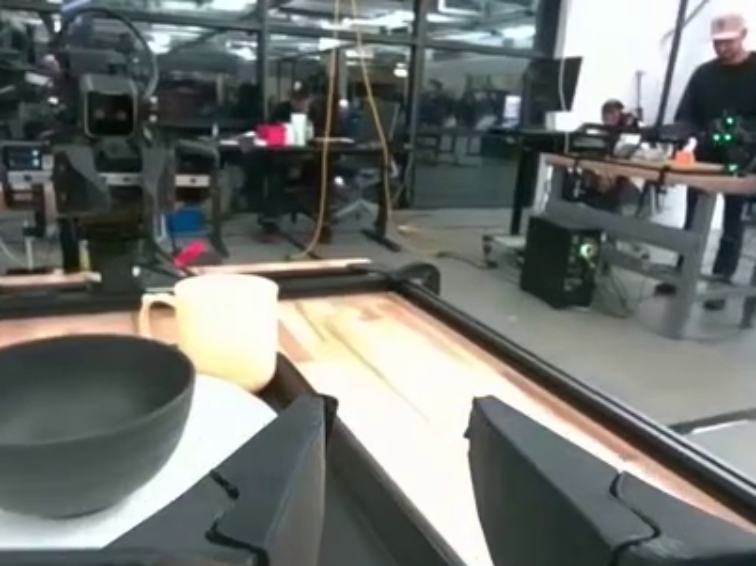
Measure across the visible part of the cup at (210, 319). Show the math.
Physical size ≈ 8.4 cm
Opposite edges: (201, 372), (218, 274)
Apparent size = √((218 - 201)² + (372 - 274)²) = 99 px
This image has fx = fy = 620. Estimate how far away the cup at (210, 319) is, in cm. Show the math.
Distance = focal length × physical size / apparent size = 620 × 8.4 / 99 = 52.6 cm
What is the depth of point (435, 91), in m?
4.99
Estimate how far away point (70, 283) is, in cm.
74.5
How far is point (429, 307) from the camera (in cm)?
77.1
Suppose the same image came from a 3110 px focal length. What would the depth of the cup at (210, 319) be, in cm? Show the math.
Distance = focal length × physical size / apparent size = 3110 × 8.4 / 99 = 263.9 cm
